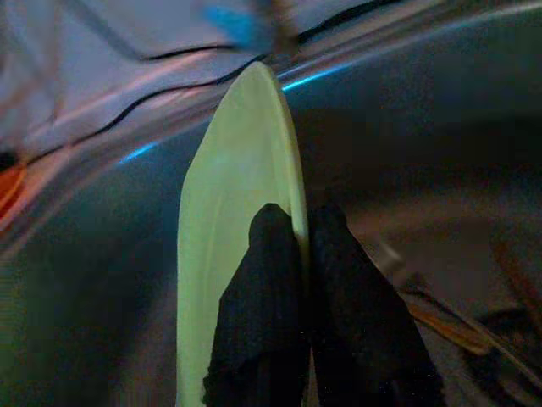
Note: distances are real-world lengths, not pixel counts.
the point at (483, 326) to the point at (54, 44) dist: 51.8 centimeters.
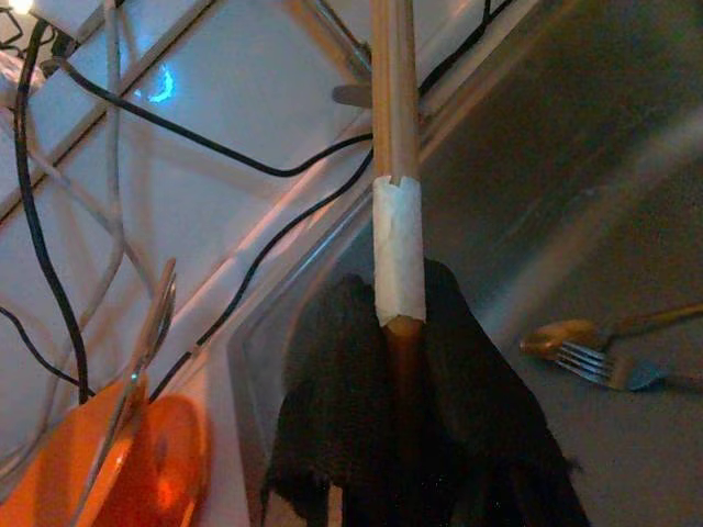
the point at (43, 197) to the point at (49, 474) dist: 21.9 centimeters.
